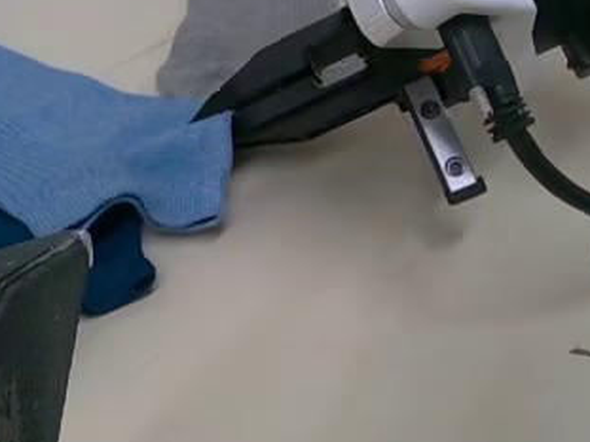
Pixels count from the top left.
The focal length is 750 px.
Depth to the spot at [171, 76], please. A rough figure will do. -> ~31 cm.
What depth does the camera see the spot at [312, 55] at? A rough figure will do. -> ~24 cm.
Estimate the camera's range to the spot at [177, 188]. A rough figure will do. -> ~25 cm.
Distance of the spot at [35, 361] from the lens? A rough figure will do. -> ~8 cm.
Compute the depth of the spot at [424, 368] in camera coordinates. A rough figure will do. -> ~21 cm.
Kindly provide the distance between the spot at [35, 361] and the spot at [177, 188]. A rough figure will do. -> ~17 cm.
